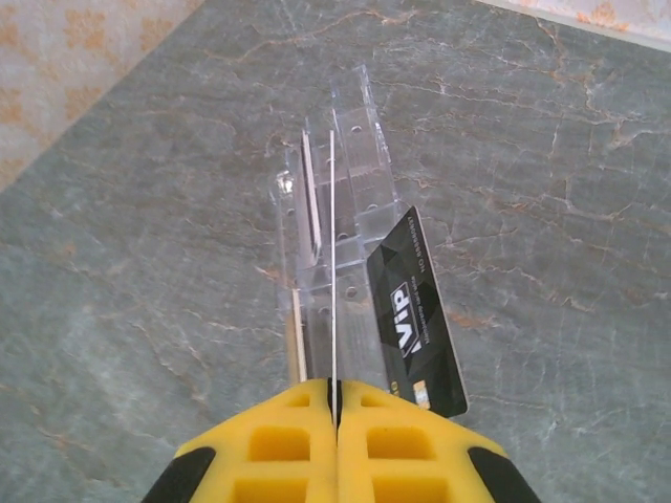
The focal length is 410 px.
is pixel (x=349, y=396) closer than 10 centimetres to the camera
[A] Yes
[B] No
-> [A] Yes
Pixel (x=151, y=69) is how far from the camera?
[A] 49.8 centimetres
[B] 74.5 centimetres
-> [A] 49.8 centimetres
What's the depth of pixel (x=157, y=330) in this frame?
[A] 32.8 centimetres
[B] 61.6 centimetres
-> [A] 32.8 centimetres
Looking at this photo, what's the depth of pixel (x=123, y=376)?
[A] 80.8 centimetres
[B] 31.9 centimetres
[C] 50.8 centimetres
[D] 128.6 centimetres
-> [B] 31.9 centimetres
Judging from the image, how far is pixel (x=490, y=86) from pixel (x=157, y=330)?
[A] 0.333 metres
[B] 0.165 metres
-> [A] 0.333 metres
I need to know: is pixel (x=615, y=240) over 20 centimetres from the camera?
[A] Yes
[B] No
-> [A] Yes
